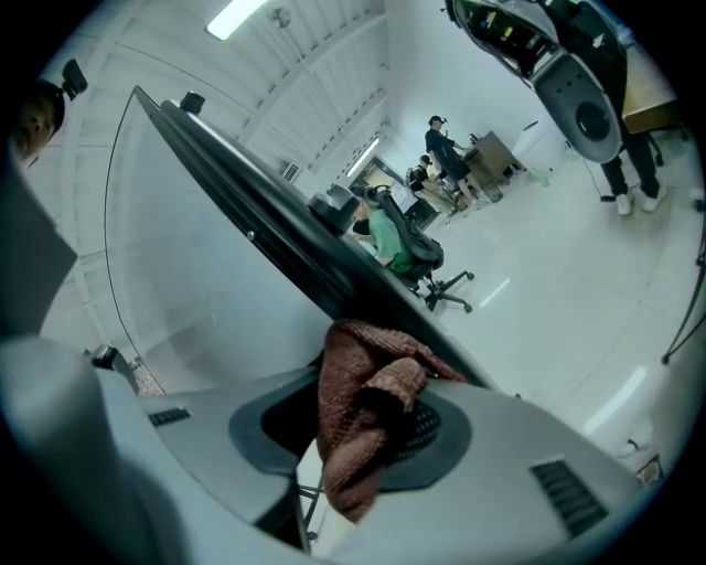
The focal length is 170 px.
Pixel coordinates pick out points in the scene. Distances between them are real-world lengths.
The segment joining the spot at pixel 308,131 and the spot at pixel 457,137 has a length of 264 centimeters.
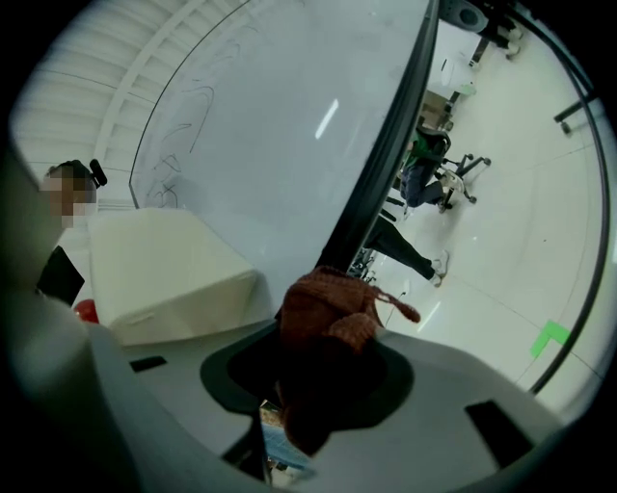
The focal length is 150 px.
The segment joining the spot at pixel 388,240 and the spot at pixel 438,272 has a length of 60 centimeters.
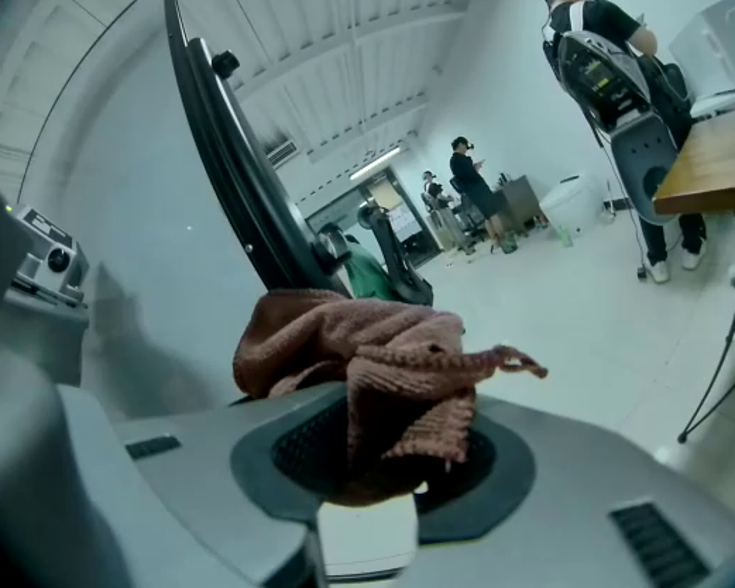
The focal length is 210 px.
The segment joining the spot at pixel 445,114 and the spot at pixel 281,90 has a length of 257 centimeters.
